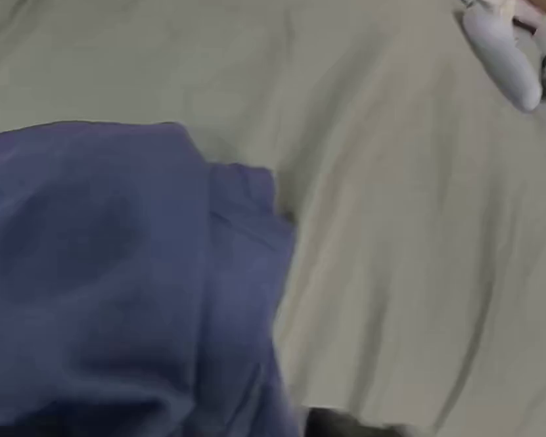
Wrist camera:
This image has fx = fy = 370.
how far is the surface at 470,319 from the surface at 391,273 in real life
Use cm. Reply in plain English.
The direct distance between the surface at 391,273 and the surface at 470,319 works out to 5.4 centimetres.
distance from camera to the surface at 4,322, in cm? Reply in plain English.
In camera coordinates, the surface at 4,322 has a depth of 14.9 centimetres.
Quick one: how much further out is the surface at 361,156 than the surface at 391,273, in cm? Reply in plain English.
The surface at 361,156 is farther from the camera than the surface at 391,273 by 3.2 centimetres.
